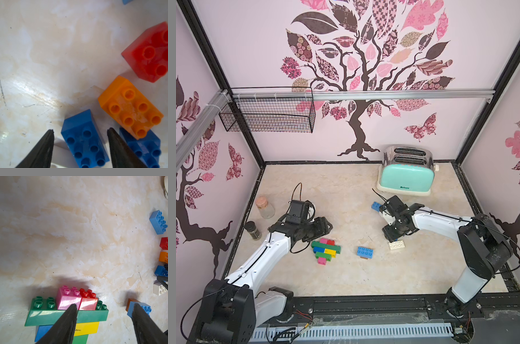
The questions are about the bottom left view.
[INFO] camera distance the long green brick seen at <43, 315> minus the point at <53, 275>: -1.2 inches
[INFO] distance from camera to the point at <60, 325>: 2.9 inches
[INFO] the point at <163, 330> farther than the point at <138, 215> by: 4.2 inches
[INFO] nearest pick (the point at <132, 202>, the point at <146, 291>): the point at <132, 202>
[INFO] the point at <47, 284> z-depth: 6.6 inches
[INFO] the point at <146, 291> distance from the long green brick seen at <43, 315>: 11.0 inches
